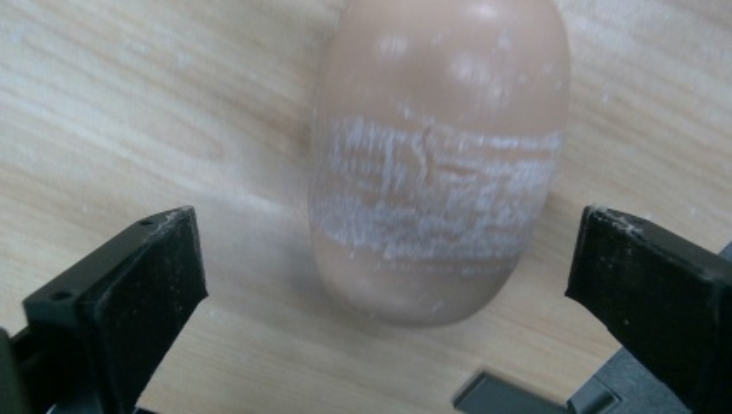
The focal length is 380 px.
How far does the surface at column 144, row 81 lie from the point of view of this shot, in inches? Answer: about 4.0 in
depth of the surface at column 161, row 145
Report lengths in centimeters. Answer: about 11.0 cm
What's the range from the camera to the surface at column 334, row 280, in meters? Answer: about 0.085 m
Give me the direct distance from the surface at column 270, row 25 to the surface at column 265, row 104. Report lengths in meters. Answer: about 0.020 m
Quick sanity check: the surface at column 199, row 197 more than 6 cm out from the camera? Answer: yes
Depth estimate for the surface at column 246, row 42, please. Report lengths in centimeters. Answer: about 9.6 cm
